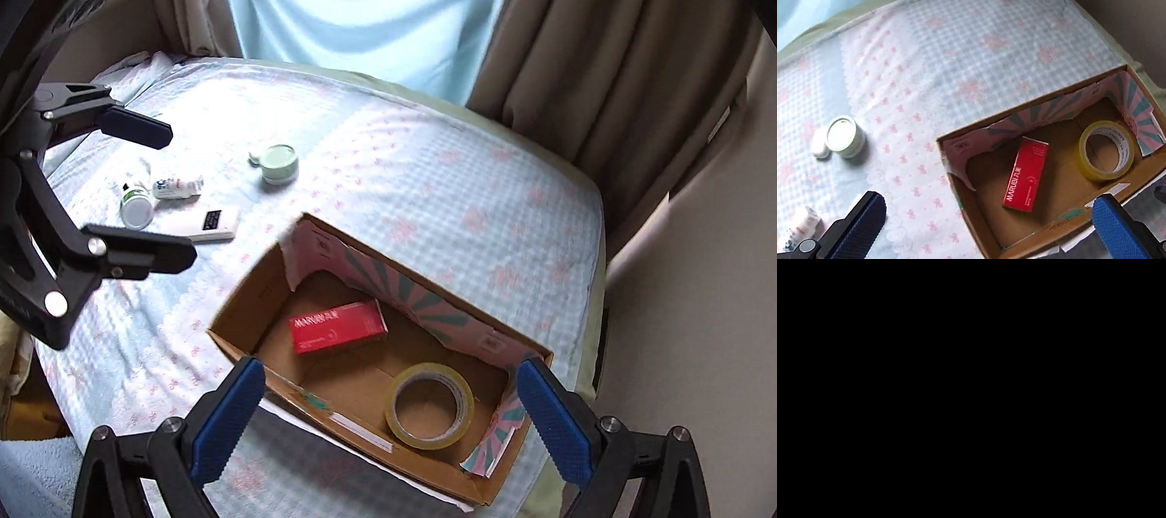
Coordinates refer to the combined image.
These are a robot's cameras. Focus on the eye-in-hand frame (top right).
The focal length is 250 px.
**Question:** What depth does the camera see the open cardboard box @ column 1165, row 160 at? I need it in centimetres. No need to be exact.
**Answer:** 29 cm

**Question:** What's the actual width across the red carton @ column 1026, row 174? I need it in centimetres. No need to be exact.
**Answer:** 4 cm

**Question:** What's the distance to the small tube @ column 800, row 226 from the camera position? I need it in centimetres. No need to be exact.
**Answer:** 30 cm

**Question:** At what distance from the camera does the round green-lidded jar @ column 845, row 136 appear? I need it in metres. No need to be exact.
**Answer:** 0.37 m

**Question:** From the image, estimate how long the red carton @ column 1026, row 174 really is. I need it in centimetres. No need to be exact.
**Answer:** 10 cm

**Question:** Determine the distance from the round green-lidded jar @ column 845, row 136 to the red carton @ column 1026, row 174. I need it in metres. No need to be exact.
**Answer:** 0.31 m

